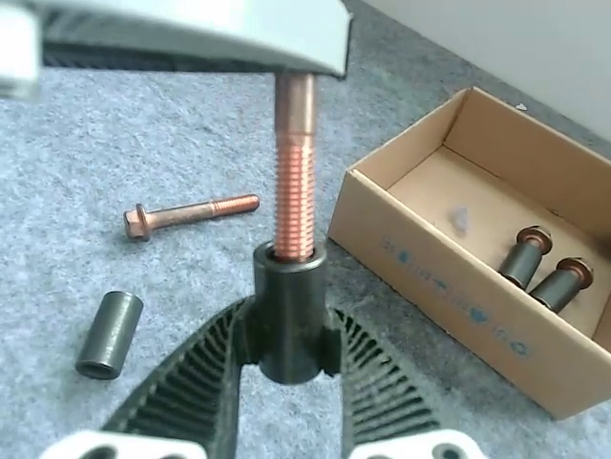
Query: The surface at column 357, row 38: more than 0.7 metres from the lens or not? Return a boolean.
Result: false
Query: How far is the surface at column 90, row 426 beyond the surface at column 188, row 352 as seen from the camera? No need to be exact.
Result: ~0.08 metres
Query: What distance separates the black sleeve located at column 289, row 311 from the surface at column 360, row 271? No need to be exact.
Result: ~0.15 metres
Query: Camera distance of the surface at column 509, row 366? No need to be exact.
Result: ~0.21 metres
Query: How far off is the black sleeve located at column 289, row 311 from whoever took this picture? No need to be exact.
Result: ~0.10 metres
